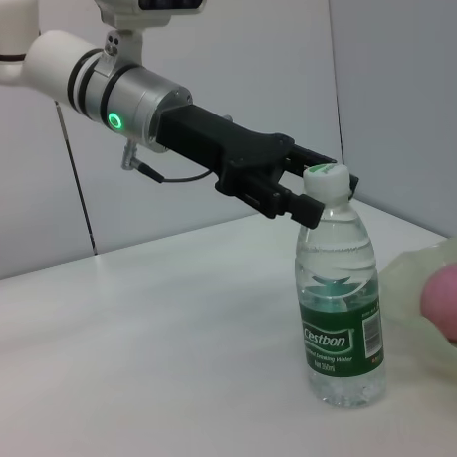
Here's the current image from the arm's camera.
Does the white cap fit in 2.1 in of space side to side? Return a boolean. True
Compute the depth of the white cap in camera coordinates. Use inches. 16.0
